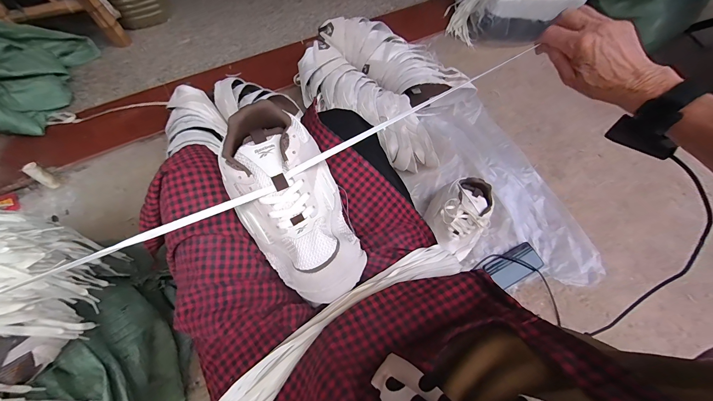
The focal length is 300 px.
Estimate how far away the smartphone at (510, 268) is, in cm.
80.7
